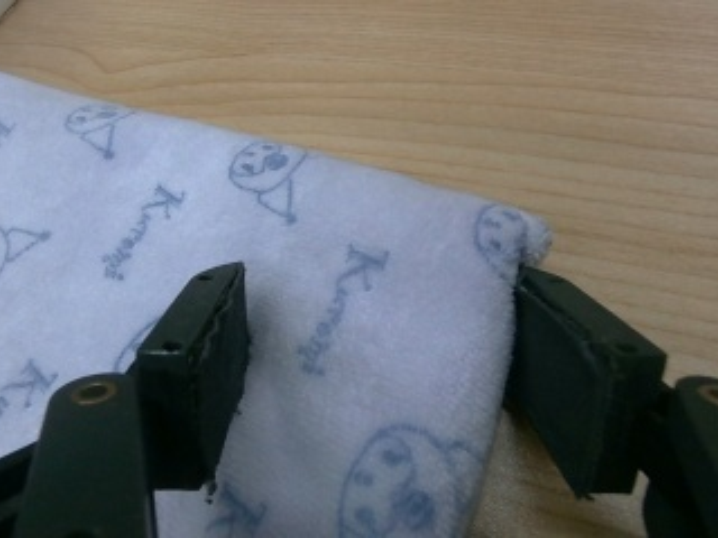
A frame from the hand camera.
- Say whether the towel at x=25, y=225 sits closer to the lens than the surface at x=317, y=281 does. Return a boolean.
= False
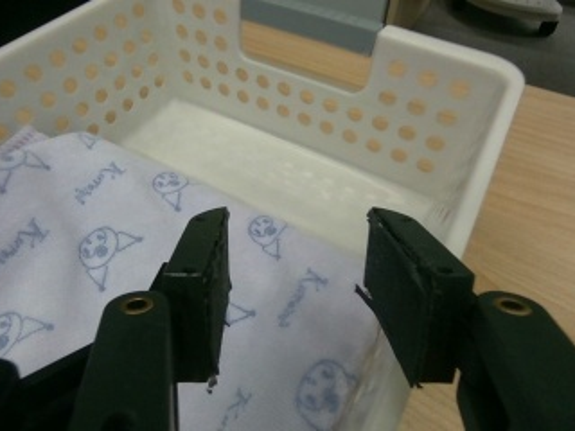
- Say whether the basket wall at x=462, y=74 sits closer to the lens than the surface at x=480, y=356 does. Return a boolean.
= False
